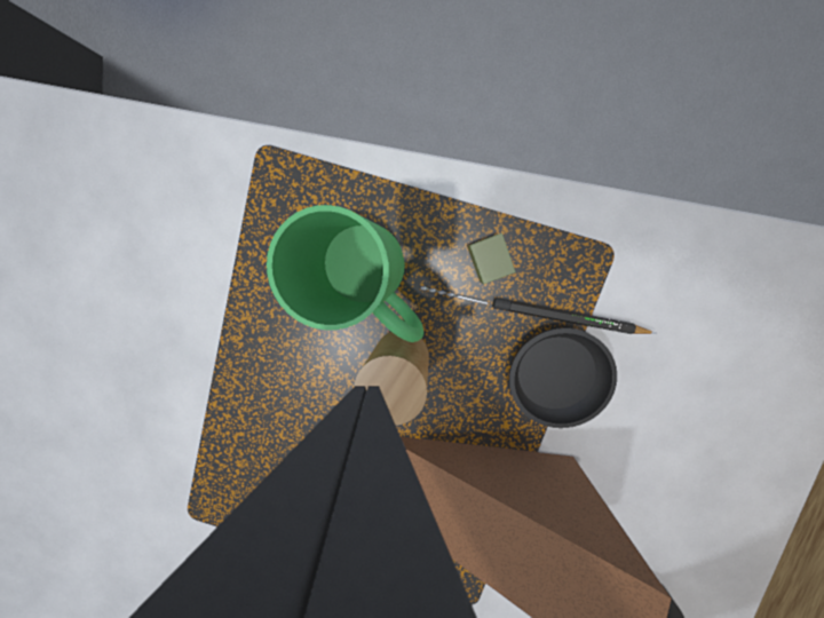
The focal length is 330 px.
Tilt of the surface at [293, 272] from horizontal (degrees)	90°
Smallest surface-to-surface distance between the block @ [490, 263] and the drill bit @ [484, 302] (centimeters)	1.4 cm
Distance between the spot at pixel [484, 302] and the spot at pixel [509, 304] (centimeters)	2.0 cm
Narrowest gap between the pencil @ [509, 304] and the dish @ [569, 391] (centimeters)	0.6 cm
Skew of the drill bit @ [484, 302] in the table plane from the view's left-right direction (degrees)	13°
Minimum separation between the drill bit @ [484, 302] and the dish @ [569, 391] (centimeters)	4.3 cm
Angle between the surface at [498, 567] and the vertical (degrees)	55°
